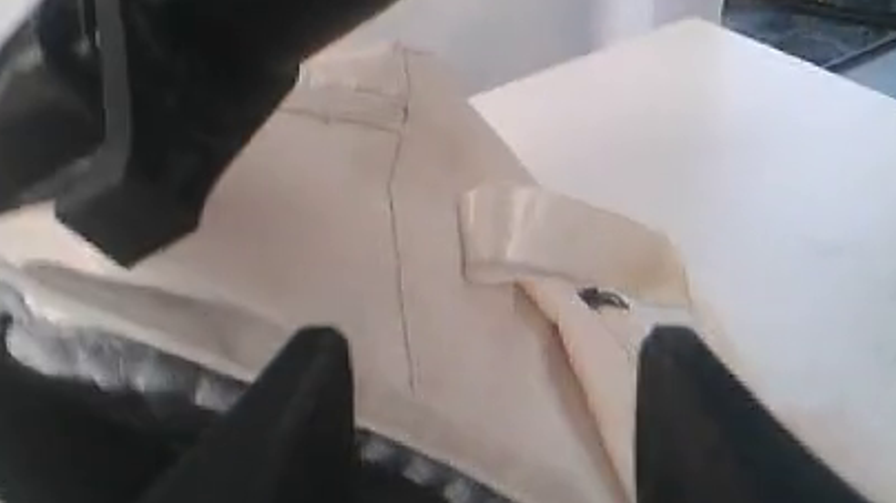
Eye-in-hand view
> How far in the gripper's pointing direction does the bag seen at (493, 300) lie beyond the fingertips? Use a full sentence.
Depth-wise, along the approach, the bag seen at (493, 300) lies in front of the fingers by 269 millimetres.
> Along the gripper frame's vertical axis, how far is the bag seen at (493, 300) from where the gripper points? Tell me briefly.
The gripper should go 145 millimetres down.
